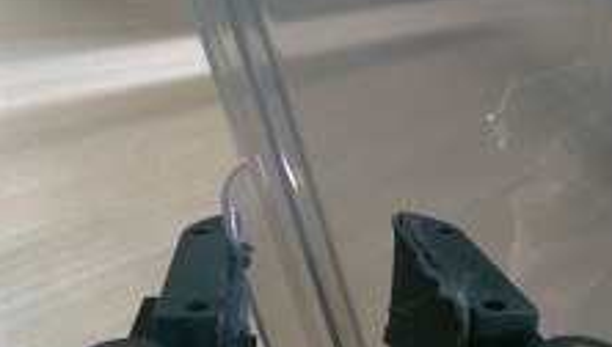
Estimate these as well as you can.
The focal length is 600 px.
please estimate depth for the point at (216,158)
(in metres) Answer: The depth of the point at (216,158) is 0.186m.
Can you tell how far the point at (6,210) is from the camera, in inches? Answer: The camera is separated from the point at (6,210) by 5.5in.
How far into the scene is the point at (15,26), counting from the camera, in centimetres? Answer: In this image, the depth of the point at (15,26) is roughly 17.0cm.
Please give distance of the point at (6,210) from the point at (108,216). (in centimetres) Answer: distance from the point at (6,210) to the point at (108,216) is roughly 2.5cm
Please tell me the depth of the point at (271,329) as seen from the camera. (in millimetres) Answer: Relative to the camera, the point at (271,329) sits at a depth of 95mm.
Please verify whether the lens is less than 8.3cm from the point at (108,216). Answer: no
